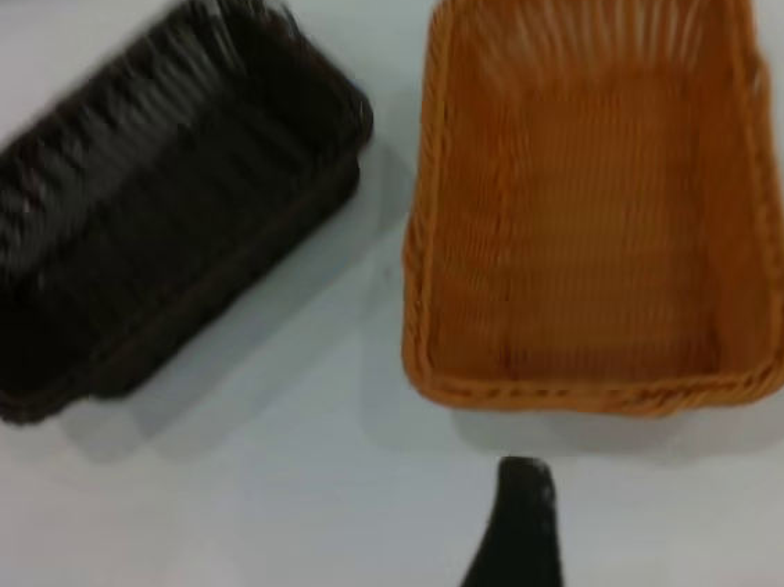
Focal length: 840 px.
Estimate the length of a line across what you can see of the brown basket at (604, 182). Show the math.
Actual size ≈ 18.9 cm
Opposite edges: (414, 198), (778, 174)
Size in pixels = √((778 − 414)² + (198 − 174)²) = 365 px
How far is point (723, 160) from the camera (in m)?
0.478
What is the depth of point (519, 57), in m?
0.567
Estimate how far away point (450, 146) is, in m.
0.499
